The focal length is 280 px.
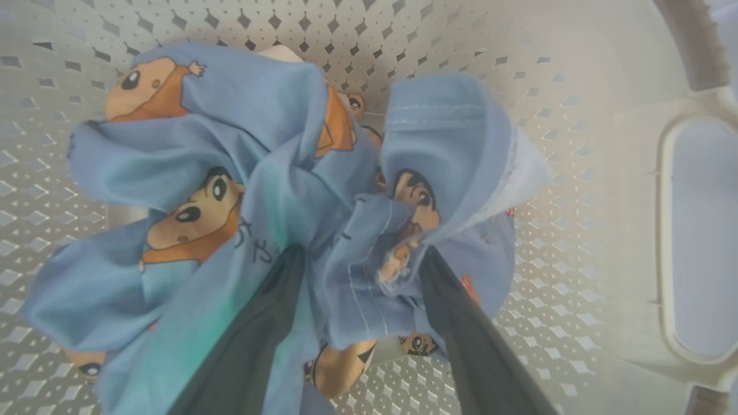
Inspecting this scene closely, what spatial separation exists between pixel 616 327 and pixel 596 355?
2.2 cm

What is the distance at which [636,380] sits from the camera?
0.13 metres

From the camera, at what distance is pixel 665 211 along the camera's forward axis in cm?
12.1

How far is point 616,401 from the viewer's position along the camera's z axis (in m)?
0.14

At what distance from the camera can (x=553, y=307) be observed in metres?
0.17

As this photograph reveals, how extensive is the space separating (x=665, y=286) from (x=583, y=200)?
2.03 inches

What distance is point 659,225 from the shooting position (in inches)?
4.83

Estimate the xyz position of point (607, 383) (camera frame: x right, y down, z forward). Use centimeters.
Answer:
(12.7, 9.6, 14.3)

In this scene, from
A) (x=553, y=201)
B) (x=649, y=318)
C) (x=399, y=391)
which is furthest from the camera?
(x=399, y=391)

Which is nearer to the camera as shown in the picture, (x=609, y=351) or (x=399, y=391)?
(x=609, y=351)

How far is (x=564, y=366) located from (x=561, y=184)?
0.359 ft

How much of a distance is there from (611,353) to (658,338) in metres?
0.03

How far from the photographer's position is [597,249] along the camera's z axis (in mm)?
148

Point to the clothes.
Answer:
[259,132]

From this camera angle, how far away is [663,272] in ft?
0.40

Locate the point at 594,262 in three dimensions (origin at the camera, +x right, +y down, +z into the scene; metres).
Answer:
(0.122, 0.033, 0.149)

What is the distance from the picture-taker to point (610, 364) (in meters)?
0.14

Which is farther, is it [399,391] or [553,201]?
[399,391]
